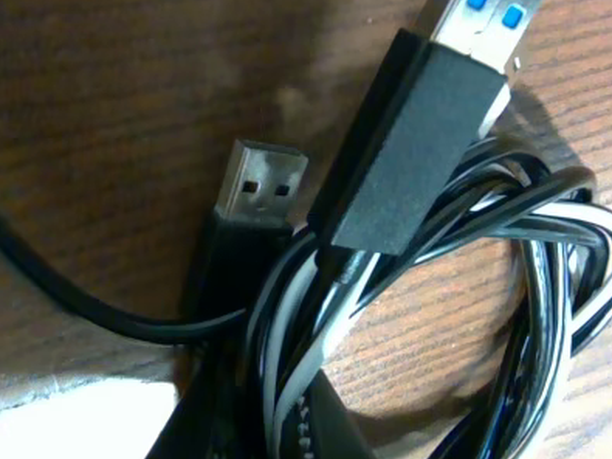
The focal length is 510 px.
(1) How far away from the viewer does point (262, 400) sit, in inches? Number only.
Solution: 3.0
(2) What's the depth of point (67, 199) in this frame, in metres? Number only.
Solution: 0.076
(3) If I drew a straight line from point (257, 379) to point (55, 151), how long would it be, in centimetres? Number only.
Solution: 4.8
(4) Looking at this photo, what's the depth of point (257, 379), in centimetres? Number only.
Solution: 8.3
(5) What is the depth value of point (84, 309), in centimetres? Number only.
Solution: 8.2
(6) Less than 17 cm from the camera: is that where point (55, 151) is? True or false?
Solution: true
